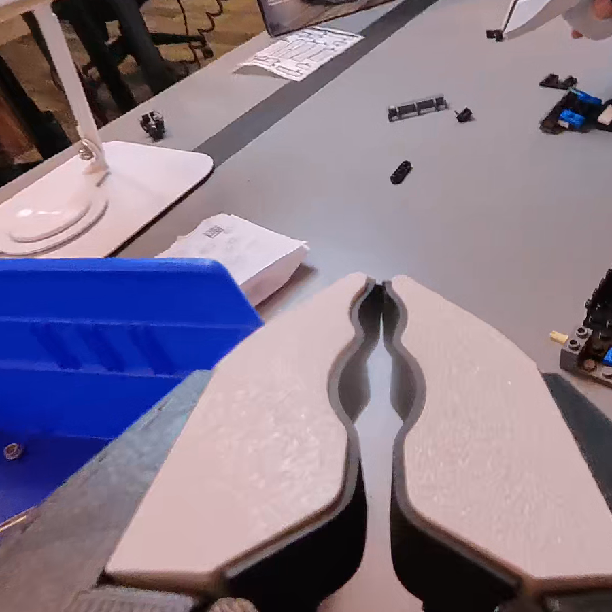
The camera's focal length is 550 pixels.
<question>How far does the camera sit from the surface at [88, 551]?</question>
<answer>0.069 m</answer>
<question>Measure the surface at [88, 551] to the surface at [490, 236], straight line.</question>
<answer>0.285 m</answer>
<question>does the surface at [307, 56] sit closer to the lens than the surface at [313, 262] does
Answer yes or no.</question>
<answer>no</answer>
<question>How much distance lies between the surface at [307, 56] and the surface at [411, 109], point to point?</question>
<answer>0.199 m</answer>
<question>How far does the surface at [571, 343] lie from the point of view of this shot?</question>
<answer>0.223 m</answer>
